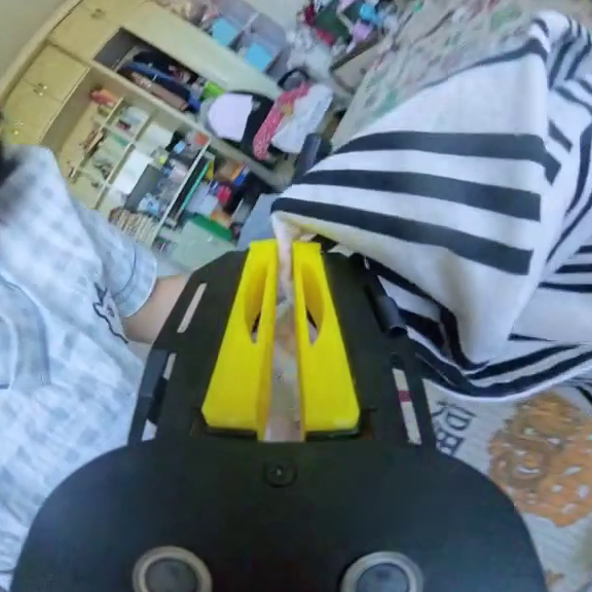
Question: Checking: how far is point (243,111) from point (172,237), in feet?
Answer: 4.5

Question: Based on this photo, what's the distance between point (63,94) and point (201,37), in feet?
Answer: 4.8

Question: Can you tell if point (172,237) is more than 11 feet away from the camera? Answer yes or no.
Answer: No.

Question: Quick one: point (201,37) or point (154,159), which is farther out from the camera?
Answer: point (154,159)

